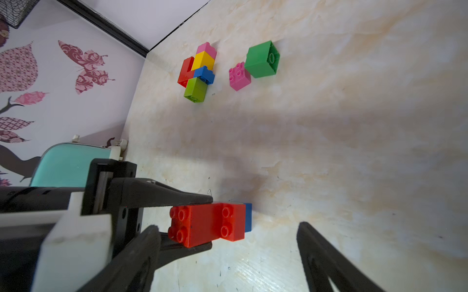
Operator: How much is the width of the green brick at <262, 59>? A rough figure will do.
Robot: About 0.06 m.
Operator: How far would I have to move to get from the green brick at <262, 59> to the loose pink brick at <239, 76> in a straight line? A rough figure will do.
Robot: About 0.05 m.
